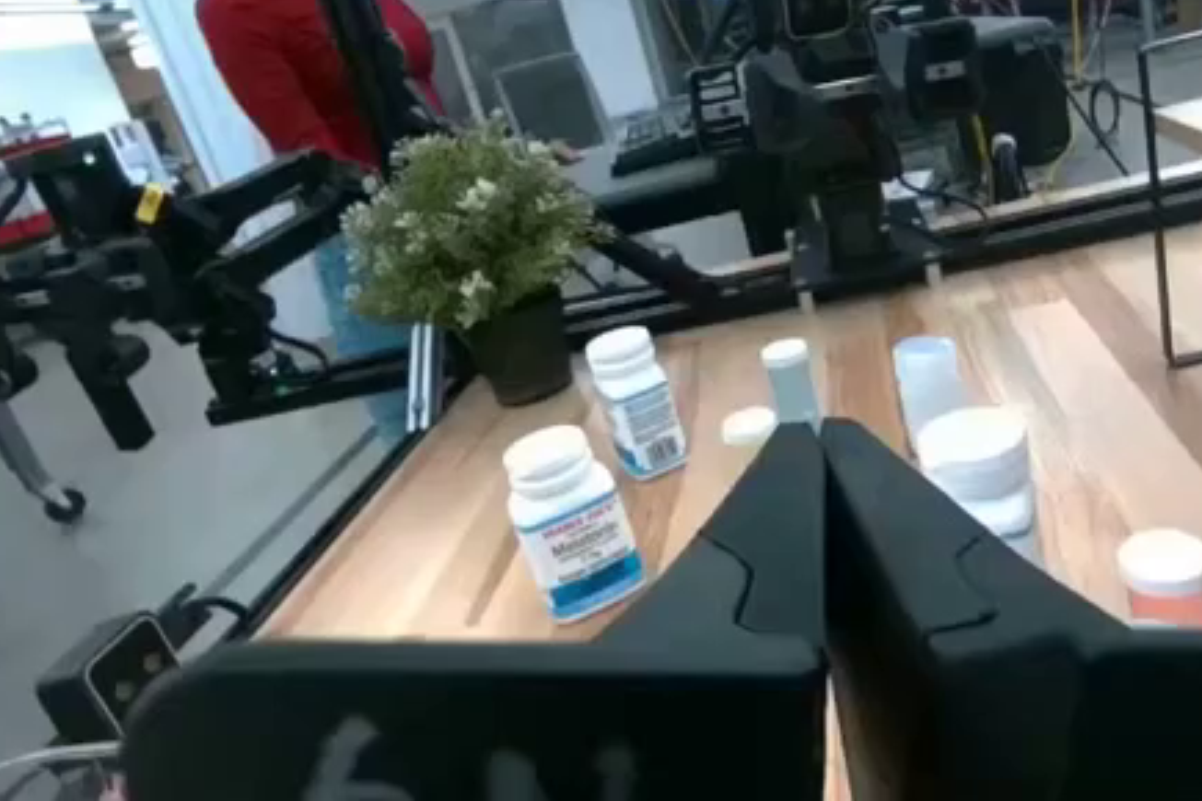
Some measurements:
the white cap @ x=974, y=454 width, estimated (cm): 4
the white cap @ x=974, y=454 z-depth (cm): 32
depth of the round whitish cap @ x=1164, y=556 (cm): 28
